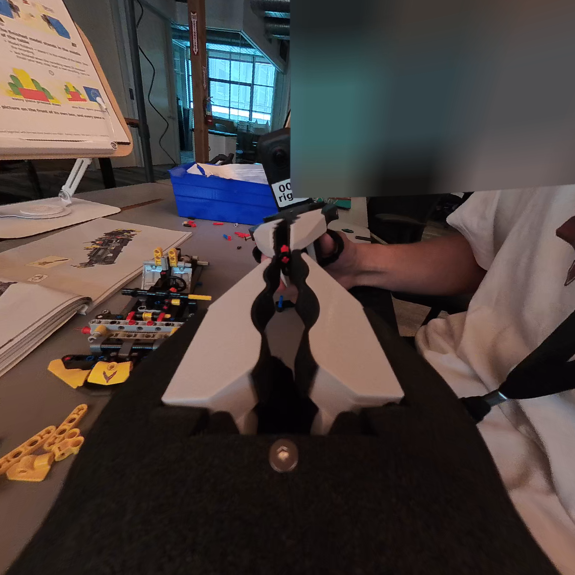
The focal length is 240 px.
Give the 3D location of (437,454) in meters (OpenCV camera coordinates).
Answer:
(0.033, 0.037, 0.053)

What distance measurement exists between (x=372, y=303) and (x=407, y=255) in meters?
0.090

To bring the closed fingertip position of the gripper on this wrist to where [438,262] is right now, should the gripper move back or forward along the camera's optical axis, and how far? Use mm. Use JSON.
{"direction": "forward", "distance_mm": 197}

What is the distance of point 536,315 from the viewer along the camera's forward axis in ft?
0.724

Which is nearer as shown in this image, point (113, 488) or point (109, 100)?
point (113, 488)

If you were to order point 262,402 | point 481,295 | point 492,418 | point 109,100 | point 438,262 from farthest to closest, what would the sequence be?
point 109,100
point 438,262
point 481,295
point 492,418
point 262,402

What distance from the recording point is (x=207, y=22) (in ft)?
14.334

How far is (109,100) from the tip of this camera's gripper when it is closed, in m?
0.614

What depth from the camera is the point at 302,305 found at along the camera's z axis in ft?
0.364

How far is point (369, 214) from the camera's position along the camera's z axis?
143.4 cm

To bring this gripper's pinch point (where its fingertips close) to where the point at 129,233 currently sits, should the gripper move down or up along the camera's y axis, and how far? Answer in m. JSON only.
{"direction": "up", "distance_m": 0.087}

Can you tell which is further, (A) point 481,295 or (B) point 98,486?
(A) point 481,295

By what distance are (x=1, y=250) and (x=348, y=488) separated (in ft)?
1.753

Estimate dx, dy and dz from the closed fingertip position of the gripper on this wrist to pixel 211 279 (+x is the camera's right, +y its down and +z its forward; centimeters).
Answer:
(-11.4, 0.2, 21.2)

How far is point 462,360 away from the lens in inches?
10.85

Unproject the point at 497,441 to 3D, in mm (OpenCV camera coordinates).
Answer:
(180, 132, 206)

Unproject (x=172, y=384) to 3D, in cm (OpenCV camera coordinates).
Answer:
(-3.2, 2.7, 6.8)

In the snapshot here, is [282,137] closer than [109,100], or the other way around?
[282,137]

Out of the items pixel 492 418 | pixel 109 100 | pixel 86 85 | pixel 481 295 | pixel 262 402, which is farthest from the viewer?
pixel 109 100

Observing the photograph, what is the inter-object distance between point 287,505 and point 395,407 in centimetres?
3.5

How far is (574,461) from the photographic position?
167 mm

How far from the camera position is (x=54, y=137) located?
1.294 ft

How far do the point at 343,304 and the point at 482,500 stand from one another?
64 mm

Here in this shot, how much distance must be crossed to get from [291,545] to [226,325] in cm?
6.1

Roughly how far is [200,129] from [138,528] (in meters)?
4.995

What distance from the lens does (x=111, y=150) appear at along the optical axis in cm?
47.0

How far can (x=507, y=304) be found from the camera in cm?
26.0
